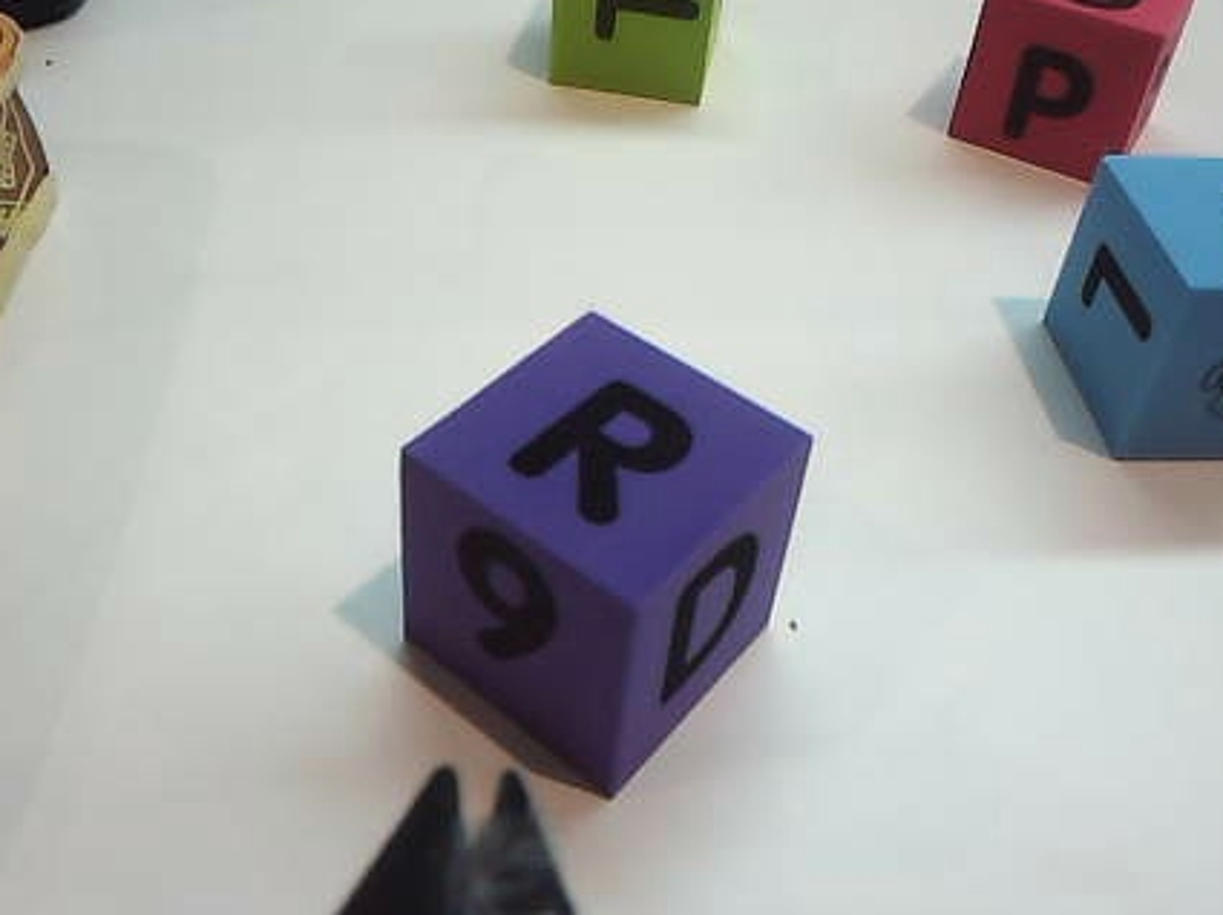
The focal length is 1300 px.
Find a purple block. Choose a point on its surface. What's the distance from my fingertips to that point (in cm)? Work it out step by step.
Where the fingertips would meet: at (472, 823), depth ≈ 9.5 cm
Purple block: at (602, 542), depth ≈ 20.1 cm
Ahead = object depth - fingertip depth = 20.1 - 9.5 = 10.6 cm
Right of the fingertips ≈ 1.0 cm
Down from the fingertips ≈ 0.0 cm
Total distance = √(ahead² + right² + down²) = √(10.6² + 1.0² + 0.0²) = 10.6 cm
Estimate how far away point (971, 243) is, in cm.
36.1
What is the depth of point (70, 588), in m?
0.250
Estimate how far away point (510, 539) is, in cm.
20.5
